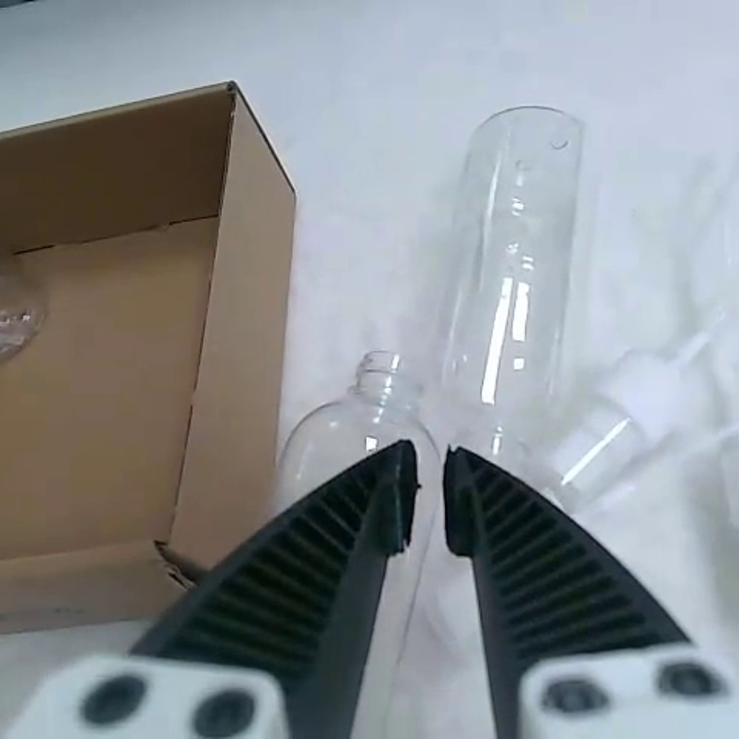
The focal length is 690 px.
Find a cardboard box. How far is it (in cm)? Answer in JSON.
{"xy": [113, 453], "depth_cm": 23.5}
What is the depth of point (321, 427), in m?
0.210
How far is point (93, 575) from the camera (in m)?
0.160
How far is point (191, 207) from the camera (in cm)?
27.5
